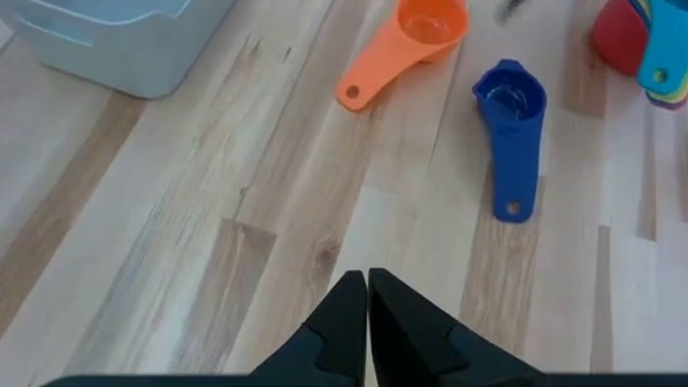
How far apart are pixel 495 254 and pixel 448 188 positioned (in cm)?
5.8

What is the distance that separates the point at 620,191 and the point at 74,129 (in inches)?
16.33

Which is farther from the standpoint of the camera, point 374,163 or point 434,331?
point 374,163

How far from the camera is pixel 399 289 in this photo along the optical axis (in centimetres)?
9.1

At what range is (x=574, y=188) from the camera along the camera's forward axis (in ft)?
1.11

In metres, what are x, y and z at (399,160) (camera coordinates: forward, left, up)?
(0.333, -0.042, 0.025)

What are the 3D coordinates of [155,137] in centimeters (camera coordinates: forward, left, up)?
(31.7, 14.0, 4.1)

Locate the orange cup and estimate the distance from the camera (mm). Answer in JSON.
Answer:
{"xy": [423, 36], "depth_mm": 374}

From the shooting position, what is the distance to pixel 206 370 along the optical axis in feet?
0.82

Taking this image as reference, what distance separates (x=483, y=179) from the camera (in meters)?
0.33

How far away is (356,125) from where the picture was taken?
0.34 m

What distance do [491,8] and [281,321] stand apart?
34.4cm

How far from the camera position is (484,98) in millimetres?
347

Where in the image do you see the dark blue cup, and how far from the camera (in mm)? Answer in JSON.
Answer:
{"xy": [509, 112], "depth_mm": 345}

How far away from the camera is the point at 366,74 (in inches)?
13.68

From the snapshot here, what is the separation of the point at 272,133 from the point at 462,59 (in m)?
0.18

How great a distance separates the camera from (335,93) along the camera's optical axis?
1.160 feet

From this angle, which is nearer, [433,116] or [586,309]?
[586,309]

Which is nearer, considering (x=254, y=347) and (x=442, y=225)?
(x=254, y=347)
